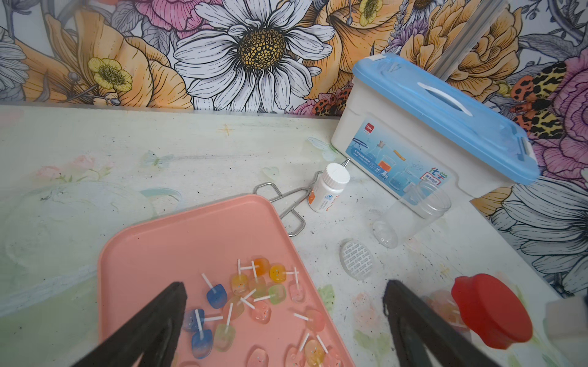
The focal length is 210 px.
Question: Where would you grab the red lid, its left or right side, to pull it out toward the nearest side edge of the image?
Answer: right

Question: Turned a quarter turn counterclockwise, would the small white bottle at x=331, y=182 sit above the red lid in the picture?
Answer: no

